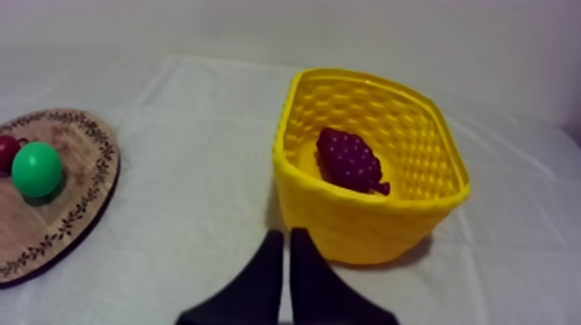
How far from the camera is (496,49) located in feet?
1.870

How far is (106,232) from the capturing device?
0.300 m

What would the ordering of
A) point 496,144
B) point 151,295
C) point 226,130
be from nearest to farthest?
point 151,295
point 226,130
point 496,144

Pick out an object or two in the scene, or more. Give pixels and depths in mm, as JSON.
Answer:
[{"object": "yellow basket", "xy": [372, 220], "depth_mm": 254}]

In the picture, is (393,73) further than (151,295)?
Yes

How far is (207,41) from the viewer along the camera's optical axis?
60.0 cm

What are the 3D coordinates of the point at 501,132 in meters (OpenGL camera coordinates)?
(0.385, 0.059, -0.559)

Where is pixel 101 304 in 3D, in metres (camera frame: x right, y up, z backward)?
(-0.177, -0.126, -0.243)

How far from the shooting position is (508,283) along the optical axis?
31.4cm

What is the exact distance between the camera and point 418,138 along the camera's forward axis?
0.391 meters

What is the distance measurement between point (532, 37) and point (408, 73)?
0.294 meters

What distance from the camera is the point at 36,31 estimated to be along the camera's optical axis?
568mm

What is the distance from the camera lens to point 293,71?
23.62 inches

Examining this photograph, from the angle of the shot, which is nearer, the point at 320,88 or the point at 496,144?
the point at 320,88

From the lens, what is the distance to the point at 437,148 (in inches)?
13.74

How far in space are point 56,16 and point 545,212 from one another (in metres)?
1.014

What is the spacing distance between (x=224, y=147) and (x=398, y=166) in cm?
22.3

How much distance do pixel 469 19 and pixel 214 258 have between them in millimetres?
595
